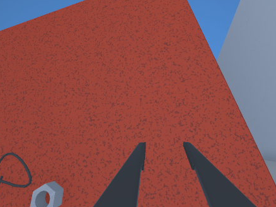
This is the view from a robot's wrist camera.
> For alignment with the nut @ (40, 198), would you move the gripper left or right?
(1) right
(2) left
(2)
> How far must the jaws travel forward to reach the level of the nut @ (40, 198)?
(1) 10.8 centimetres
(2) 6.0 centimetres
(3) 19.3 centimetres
(1)
